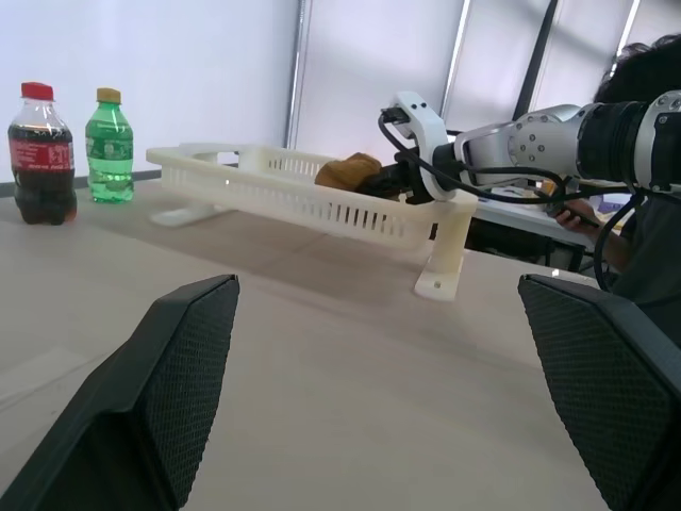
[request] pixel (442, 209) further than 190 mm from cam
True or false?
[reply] True.
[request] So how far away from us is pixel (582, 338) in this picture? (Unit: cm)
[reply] ~7.7 cm.
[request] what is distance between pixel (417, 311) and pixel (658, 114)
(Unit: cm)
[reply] ~24.6 cm.
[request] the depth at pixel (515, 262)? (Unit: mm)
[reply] ~610 mm.
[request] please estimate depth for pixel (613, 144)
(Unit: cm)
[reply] ~31.7 cm.
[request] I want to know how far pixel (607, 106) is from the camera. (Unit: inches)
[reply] ~12.9 in.
